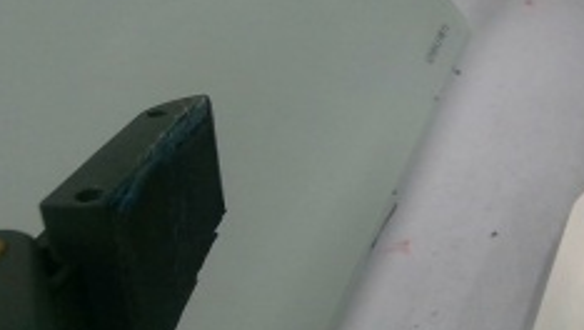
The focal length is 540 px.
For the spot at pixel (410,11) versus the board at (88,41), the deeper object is the spot at pixel (410,11).
